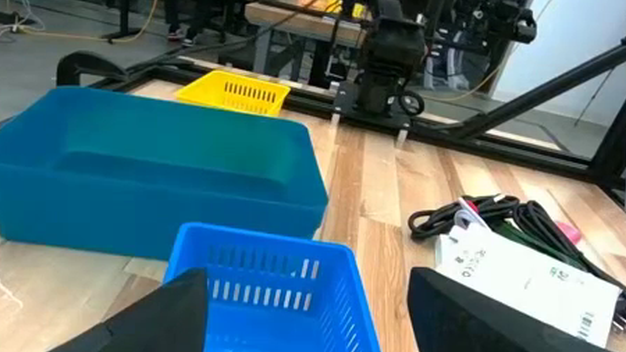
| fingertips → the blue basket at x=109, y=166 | 399 mm. |
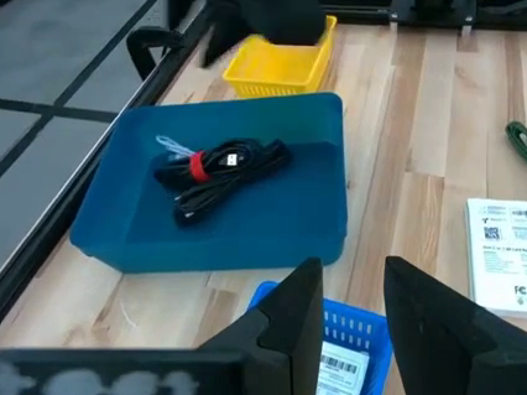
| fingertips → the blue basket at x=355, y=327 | 216 mm. |
